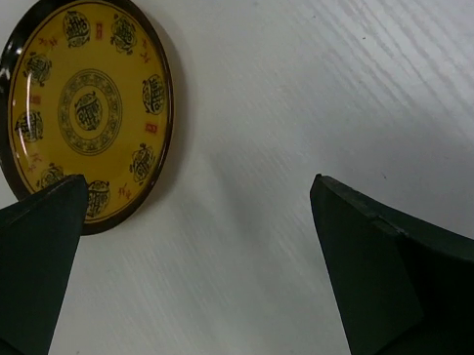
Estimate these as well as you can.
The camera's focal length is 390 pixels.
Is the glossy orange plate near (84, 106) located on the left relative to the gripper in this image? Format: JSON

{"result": true}

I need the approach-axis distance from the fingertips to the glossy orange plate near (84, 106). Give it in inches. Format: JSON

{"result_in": 3.5}

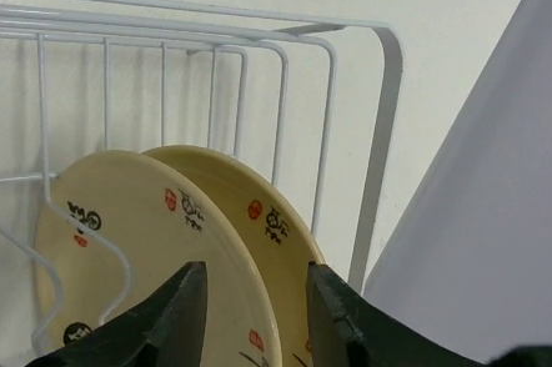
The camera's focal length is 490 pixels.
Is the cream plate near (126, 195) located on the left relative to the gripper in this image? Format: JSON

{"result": true}

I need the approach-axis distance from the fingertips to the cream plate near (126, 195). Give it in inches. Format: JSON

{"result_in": 2.3}

